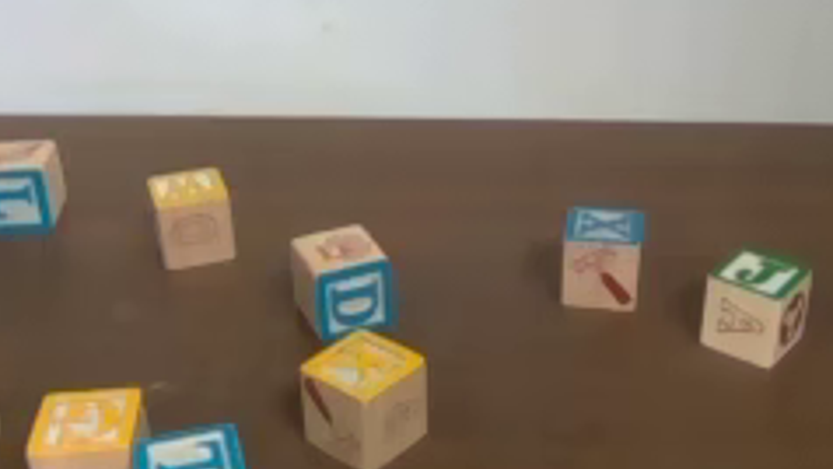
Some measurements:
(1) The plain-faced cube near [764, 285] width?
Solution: 0.039 m
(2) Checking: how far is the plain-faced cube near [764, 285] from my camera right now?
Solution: 0.420 m
